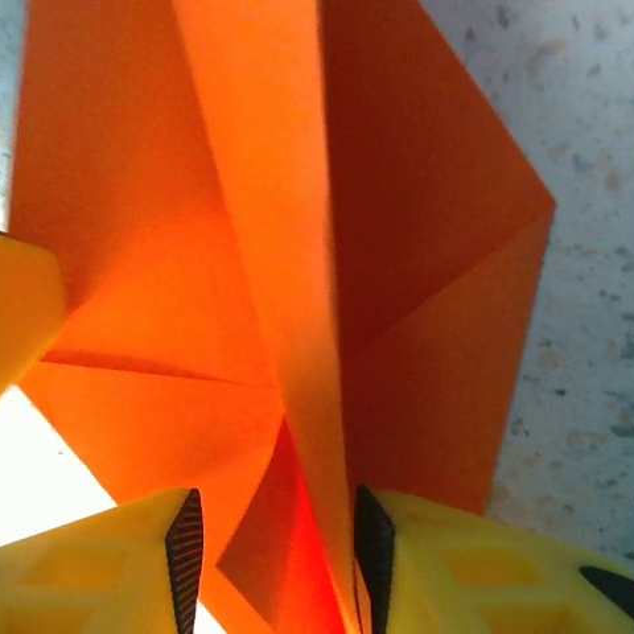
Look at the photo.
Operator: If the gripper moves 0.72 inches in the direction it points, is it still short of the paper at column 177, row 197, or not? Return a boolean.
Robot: true
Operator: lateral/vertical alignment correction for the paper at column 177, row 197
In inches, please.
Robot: left by 0.8 inches, up by 2.0 inches
